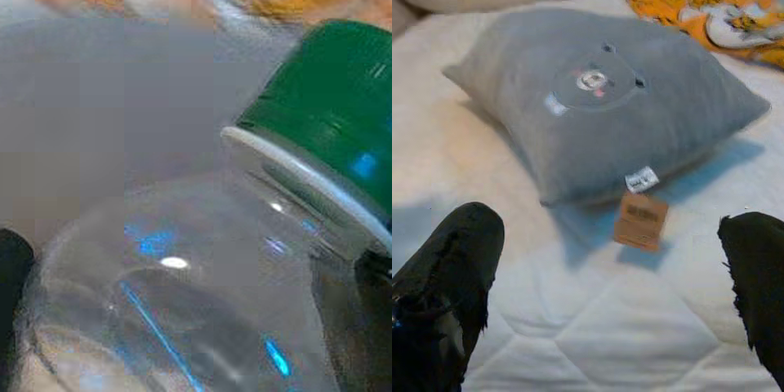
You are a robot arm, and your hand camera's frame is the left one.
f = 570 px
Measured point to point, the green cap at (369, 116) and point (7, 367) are 6 cm apart.
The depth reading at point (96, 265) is 10 cm.
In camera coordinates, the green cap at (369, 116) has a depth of 8 cm.
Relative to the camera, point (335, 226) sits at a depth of 8 cm.
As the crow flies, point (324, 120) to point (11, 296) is 5 cm.
